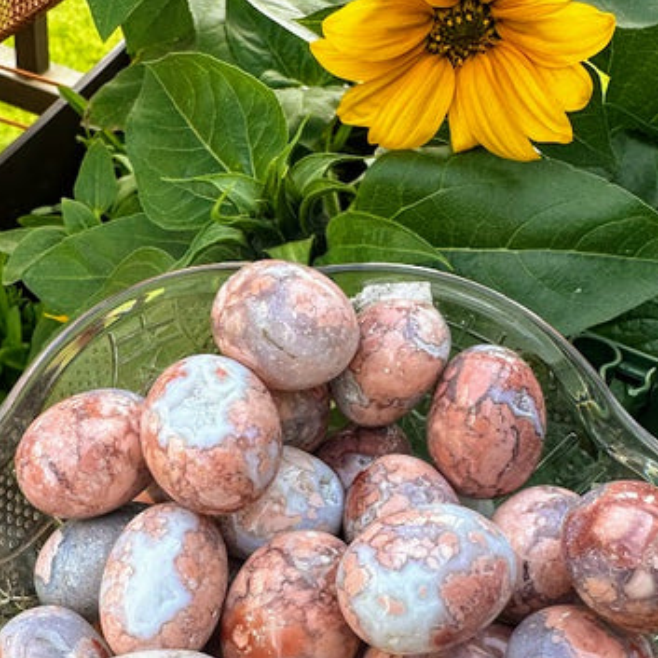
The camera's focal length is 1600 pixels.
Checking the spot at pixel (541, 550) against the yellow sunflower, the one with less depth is the spot at pixel (541, 550).
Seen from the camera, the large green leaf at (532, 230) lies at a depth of 57.0 centimetres.
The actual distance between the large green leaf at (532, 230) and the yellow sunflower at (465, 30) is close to 7.4 centimetres.
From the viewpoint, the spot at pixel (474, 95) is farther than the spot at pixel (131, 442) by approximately 7.4 centimetres.
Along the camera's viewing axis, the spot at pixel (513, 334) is 52.8 centimetres out.
